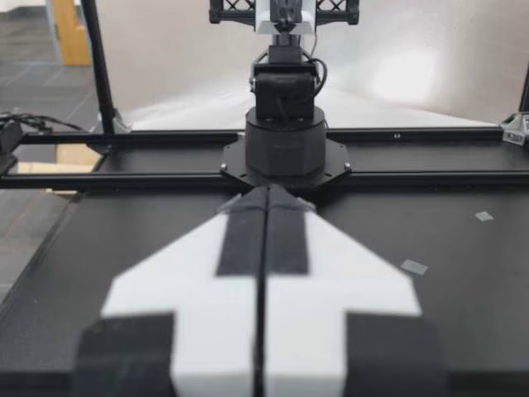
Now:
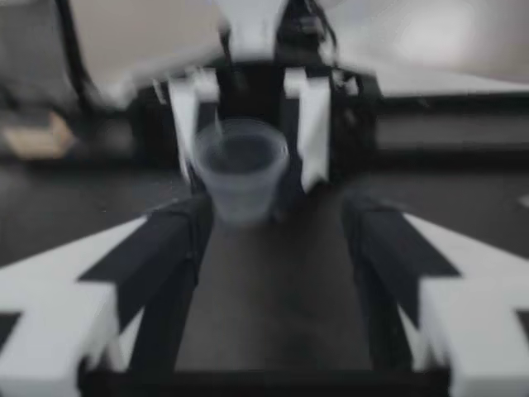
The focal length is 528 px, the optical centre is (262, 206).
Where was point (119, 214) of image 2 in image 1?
[150, 222]
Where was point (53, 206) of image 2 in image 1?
[94, 216]
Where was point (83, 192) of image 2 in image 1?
[116, 205]
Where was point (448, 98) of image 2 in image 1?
[414, 130]
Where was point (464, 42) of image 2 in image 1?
[428, 83]
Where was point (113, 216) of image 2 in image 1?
[146, 224]
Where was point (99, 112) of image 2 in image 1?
[122, 138]
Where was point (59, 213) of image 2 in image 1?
[100, 222]
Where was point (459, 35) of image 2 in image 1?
[424, 77]
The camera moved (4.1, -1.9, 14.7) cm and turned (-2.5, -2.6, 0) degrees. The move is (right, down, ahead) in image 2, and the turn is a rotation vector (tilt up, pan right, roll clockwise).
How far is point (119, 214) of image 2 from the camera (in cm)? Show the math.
Same point in image 1: (150, 222)
Lens distortion: small
With the camera's turn undone = (150, 222) rotated by (2.5, 2.6, 0) degrees = (175, 199)
Parallax in x = 175 - 119 = 56 px
Pixels from centre = 175 - 262 = -87 px
Depth = (focal length · move right - pixels from centre · move ahead) / parallax = (528 · 4.1 - (-87) · 14.7) / 56 = (2164.8 - (-1278.9)) / 56 = 3443.7 / 56 = 61.5 cm
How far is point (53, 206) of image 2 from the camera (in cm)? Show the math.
Same point in image 1: (94, 216)
Lens distortion: small
With the camera's turn undone = (94, 216) rotated by (2.5, 2.6, 0) degrees = (120, 193)
Parallax in x = 120 - 53 = 67 px
Pixels from centre = 120 - 262 = -142 px
Depth = (focal length · move right - pixels from centre · move ahead) / parallax = (528 · 4.1 - (-142) · 14.7) / 67 = (2164.8 - (-2087.4)) / 67 = 4252.2 / 67 = 63.5 cm
